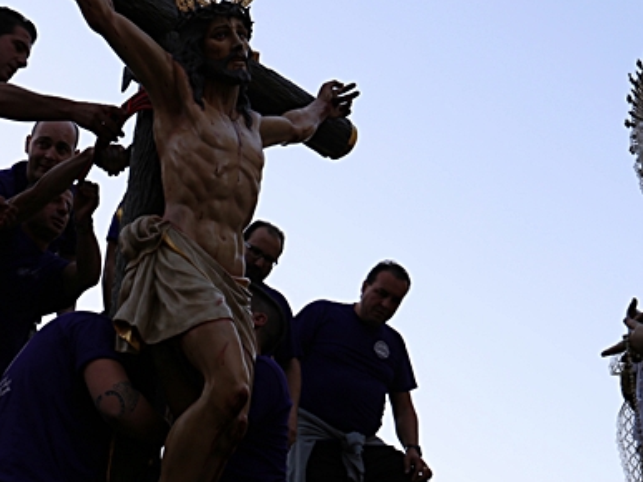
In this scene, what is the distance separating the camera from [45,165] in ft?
20.9

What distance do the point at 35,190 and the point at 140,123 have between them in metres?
0.54

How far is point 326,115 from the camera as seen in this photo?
21.2 feet

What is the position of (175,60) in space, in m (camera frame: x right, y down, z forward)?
(-0.58, -0.72, 5.39)

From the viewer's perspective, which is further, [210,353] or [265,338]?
[265,338]

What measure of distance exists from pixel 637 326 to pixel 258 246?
8.13 ft

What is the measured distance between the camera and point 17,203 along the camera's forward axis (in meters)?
5.78

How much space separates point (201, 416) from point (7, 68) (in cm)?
220

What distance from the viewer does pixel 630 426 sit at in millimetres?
5391

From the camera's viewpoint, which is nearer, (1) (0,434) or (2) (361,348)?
(1) (0,434)

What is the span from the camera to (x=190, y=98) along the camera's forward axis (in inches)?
209

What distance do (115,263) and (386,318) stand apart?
258cm

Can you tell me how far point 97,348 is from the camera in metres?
4.79

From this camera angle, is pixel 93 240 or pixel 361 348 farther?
pixel 361 348

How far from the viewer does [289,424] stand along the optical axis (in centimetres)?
526

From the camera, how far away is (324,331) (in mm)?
7607

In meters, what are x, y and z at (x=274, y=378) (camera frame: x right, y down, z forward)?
(-0.17, 0.51, 5.10)

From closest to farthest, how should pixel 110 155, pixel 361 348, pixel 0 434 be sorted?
pixel 0 434
pixel 110 155
pixel 361 348

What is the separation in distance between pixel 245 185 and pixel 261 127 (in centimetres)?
58

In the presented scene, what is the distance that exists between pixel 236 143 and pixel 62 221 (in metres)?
1.30

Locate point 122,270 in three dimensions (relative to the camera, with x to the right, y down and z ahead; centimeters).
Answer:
(-78, 11, 533)

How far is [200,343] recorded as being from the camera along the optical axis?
4.64 metres

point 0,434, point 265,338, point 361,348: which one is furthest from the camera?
point 361,348
